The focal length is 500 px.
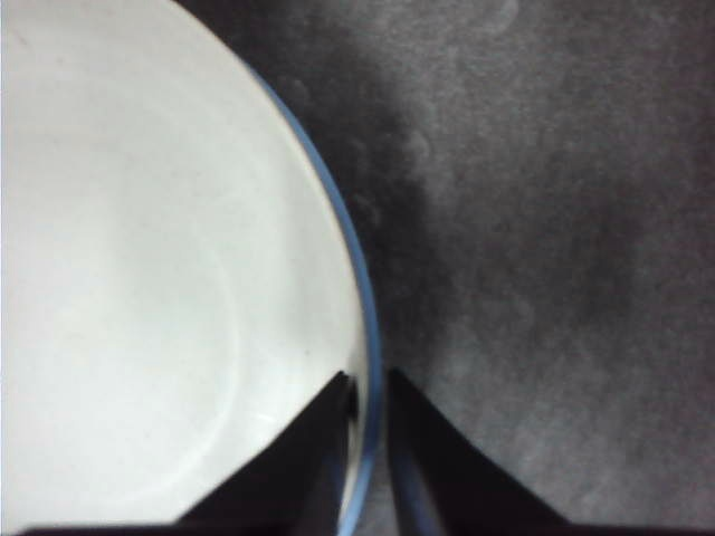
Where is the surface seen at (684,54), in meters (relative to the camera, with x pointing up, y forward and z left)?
(0.051, 0.120, -0.075)

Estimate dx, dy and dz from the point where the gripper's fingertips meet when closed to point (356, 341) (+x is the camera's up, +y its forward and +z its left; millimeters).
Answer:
(10, 6, 3)

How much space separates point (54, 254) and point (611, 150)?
6.53 inches

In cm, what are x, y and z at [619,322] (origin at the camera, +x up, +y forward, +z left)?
(-1.4, 12.6, -6.3)

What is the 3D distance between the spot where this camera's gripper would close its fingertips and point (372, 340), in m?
0.011

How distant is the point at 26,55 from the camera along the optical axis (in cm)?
14.9

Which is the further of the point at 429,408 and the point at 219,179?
the point at 219,179

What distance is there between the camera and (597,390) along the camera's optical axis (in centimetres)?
12.8

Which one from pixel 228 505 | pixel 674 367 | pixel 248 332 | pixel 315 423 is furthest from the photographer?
pixel 248 332

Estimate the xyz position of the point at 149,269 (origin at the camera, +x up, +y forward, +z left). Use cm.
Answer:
(-0.1, 15.5, 6.7)

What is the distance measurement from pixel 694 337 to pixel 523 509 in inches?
3.17

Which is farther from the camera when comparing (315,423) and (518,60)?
(518,60)

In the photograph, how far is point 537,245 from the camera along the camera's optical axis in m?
0.131

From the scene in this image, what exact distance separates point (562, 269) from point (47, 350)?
15.9 centimetres

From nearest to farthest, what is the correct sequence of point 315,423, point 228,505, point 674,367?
point 228,505
point 315,423
point 674,367

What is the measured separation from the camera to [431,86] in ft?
0.444

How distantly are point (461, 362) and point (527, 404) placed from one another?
0.020 meters

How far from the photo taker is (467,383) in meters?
0.137

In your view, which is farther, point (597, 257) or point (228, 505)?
point (597, 257)

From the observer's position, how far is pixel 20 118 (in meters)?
0.156

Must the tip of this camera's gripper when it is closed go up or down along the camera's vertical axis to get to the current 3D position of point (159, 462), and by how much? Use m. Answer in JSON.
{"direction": "down", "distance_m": 0.031}

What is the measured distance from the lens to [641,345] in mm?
125

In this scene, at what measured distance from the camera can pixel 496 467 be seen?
8.0 centimetres

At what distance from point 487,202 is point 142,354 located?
113 mm

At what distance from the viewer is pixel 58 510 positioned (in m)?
0.164

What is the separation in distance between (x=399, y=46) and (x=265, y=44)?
0.040 m

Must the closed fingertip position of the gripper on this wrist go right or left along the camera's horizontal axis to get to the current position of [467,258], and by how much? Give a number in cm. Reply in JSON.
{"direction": "right", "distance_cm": 2.6}
